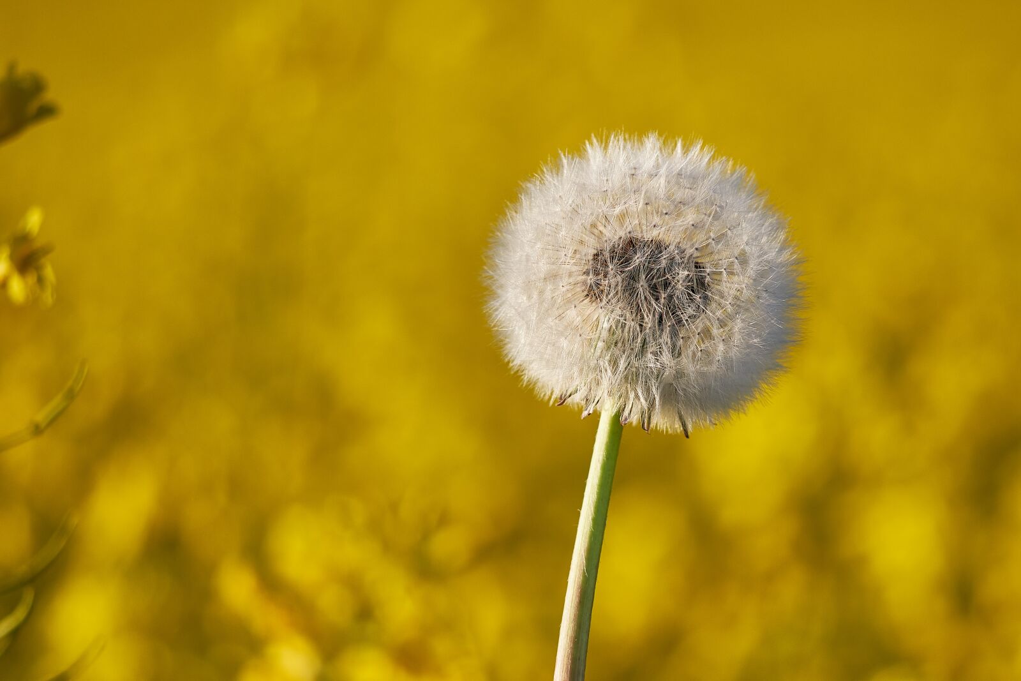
Seen from the camera, point 600,317 lies at a depth of 0.194m.
The range from the camera to the dandelion seed at 646,282 is 0.193m.
The camera sees the dark center of seed head at 648,280 at a depth of 0.193m.
The camera is separated from point 743,195 by 0.200m.
From the lens, point 658,252 is about 0.194m away.
